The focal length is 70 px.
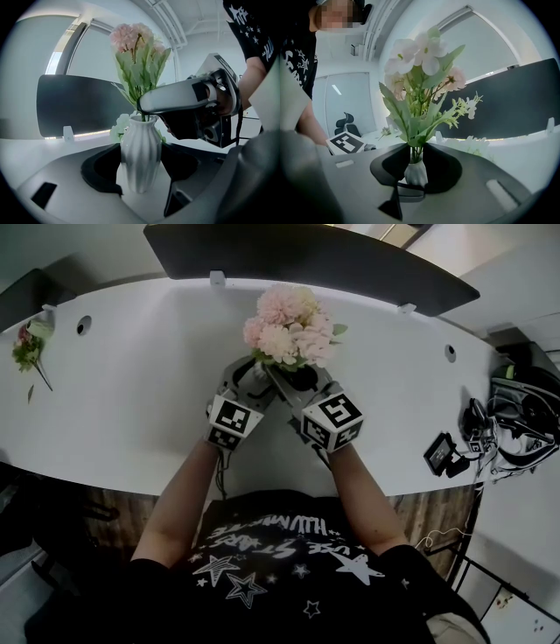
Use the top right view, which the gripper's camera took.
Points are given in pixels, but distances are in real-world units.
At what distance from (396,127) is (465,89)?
36.45 inches

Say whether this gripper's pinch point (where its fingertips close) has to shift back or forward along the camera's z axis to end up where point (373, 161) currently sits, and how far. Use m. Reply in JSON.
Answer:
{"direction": "back", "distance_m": 0.065}

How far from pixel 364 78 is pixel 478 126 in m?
2.225

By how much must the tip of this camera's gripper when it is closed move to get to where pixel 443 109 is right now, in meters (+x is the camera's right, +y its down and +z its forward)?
(0.129, -0.059, 0.207)

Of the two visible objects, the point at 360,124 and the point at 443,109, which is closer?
the point at 443,109

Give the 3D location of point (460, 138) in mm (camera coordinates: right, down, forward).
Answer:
(197, 130, 268)

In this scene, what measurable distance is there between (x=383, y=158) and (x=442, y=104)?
1.018 feet

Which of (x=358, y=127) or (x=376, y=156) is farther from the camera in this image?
(x=358, y=127)

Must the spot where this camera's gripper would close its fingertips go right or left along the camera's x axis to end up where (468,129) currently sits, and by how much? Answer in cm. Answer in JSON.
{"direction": "right", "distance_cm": 21.9}

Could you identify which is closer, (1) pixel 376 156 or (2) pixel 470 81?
(1) pixel 376 156

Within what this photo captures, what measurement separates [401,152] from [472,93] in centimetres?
28.3

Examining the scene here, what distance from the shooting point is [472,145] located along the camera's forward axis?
101 mm

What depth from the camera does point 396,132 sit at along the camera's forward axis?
80.3 cm

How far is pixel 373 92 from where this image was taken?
4.763ft

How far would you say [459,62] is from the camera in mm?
399

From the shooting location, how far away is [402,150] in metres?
0.076

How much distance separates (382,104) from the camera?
156.4cm

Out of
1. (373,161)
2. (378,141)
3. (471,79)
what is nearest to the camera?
(373,161)

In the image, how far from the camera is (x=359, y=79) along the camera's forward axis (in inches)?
50.31

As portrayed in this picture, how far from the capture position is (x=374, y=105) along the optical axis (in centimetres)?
144.8

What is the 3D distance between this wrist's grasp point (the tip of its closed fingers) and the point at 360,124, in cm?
174.9

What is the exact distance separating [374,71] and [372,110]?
1.099 m

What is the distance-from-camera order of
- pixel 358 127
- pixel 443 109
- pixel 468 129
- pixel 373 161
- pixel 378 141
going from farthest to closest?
pixel 358 127 → pixel 378 141 → pixel 443 109 → pixel 468 129 → pixel 373 161

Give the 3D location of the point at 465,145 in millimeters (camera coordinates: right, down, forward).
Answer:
(95, 71, 110)

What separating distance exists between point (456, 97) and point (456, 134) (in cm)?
17.4

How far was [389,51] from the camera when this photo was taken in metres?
0.872

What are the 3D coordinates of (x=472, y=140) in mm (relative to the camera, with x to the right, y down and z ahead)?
(110, 60, 106)
